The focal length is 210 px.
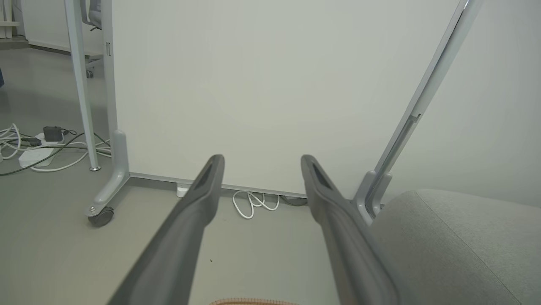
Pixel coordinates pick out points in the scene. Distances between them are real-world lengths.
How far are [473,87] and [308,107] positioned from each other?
604mm

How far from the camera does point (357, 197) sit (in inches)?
35.39

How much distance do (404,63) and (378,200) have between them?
57.1 cm

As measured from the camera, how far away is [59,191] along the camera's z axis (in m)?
0.694

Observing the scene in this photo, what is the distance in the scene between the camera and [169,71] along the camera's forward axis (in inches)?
24.05

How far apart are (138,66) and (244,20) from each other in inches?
13.20

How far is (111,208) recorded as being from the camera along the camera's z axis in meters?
0.644

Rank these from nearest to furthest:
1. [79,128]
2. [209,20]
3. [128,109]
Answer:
[209,20] → [128,109] → [79,128]

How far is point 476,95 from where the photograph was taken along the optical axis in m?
0.721

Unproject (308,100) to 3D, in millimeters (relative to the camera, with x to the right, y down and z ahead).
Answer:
(127, -151, 687)

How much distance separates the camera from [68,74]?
178.2cm

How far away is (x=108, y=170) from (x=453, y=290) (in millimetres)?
1152

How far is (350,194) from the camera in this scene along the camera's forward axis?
2.938ft

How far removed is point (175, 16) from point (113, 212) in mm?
623

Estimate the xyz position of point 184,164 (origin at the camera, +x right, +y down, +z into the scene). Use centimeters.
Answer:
(-31.6, 7.0, 75.9)

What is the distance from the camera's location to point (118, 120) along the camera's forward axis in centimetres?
66.5

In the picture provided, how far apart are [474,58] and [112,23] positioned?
3.689 ft

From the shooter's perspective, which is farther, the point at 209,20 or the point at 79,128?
the point at 79,128

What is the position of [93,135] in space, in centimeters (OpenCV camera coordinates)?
(-70.0, -4.0, 79.4)

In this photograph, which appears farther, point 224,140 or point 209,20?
point 224,140

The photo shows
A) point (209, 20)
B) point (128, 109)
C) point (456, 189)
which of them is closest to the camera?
point (209, 20)

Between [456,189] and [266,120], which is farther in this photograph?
[456,189]

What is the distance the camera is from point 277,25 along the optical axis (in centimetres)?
57.9
